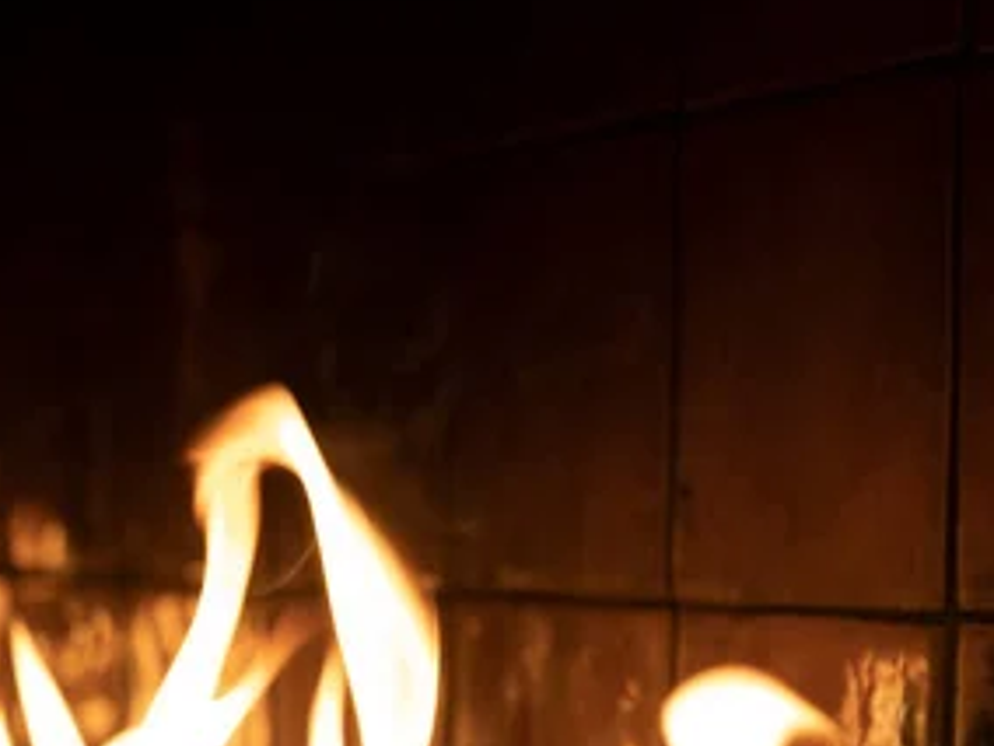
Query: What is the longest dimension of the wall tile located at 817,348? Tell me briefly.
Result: Roughly 0.14 meters.
